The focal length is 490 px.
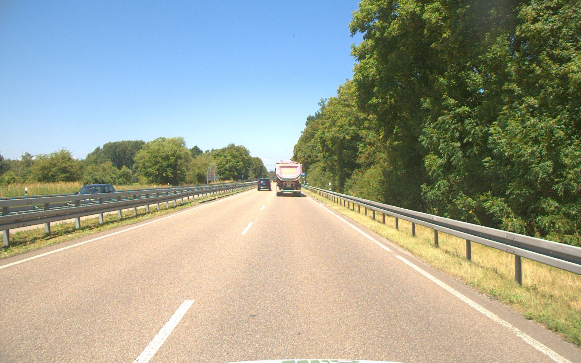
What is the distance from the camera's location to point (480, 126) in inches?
696

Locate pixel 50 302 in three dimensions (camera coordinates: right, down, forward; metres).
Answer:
(-3.05, 1.48, 6.09)

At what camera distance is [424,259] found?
979 centimetres

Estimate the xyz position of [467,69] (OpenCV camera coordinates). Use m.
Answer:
(6.56, -3.97, 18.61)

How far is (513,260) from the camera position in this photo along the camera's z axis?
9.95 metres

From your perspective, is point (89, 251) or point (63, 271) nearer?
point (63, 271)

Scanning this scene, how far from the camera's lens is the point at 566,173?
10.6m

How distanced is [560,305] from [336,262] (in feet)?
14.2

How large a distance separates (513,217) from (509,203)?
2.97 feet

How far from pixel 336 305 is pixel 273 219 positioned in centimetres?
1357

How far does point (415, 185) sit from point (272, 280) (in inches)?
681

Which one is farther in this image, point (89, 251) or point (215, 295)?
point (89, 251)

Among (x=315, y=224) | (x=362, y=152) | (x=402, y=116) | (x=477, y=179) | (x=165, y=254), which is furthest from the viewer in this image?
(x=362, y=152)

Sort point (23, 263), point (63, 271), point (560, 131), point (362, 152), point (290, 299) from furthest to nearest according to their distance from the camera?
point (362, 152), point (560, 131), point (23, 263), point (63, 271), point (290, 299)

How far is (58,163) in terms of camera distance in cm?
5816

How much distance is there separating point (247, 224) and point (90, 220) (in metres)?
6.05

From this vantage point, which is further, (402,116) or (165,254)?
(402,116)

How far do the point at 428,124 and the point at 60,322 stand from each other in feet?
58.6

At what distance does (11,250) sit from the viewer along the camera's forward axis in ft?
34.7

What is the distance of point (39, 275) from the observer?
803 centimetres

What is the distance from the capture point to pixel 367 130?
46.7m

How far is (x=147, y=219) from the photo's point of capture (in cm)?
1929

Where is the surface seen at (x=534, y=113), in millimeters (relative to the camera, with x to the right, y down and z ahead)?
(5457, -1418, 11141)
